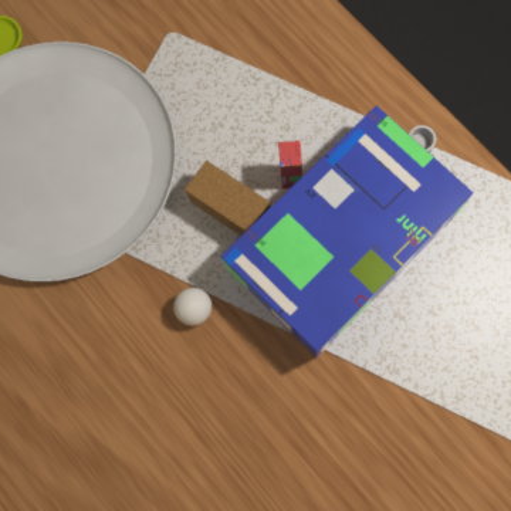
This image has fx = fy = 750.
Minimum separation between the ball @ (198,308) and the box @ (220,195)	74 millimeters
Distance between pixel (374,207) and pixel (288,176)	101 millimeters
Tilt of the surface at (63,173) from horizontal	0 degrees
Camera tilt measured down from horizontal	77 degrees
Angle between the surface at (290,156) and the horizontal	1 degree
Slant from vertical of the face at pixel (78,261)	69 degrees
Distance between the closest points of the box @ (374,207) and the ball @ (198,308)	35 millimeters
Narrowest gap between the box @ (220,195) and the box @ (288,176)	31 millimeters
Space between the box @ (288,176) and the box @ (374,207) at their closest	7 millimeters
